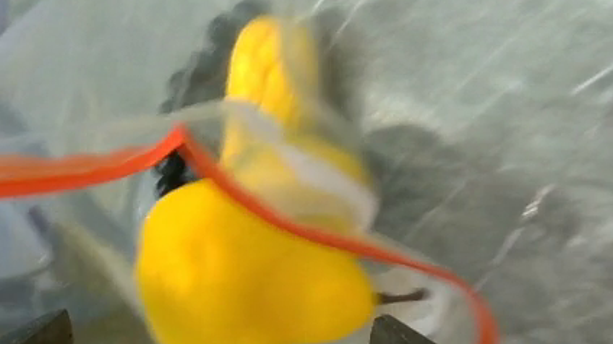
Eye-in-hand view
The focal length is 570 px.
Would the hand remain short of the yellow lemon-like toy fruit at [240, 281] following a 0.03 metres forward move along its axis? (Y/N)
Y

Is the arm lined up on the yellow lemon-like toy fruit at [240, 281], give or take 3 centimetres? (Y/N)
N

